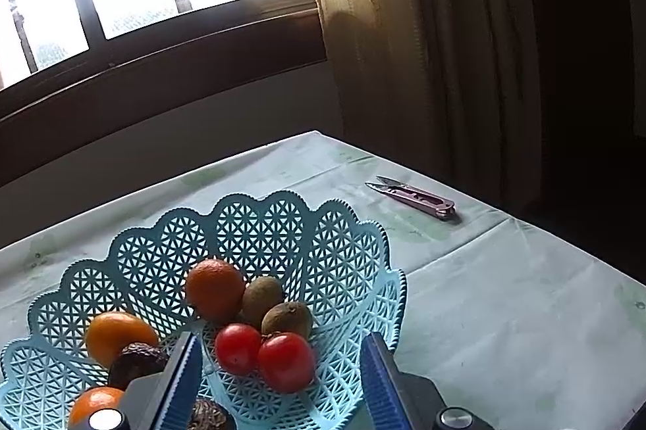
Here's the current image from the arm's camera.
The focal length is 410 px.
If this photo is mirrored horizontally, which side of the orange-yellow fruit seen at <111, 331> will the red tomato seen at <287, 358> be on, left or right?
Left

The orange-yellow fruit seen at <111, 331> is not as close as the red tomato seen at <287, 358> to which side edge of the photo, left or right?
Right

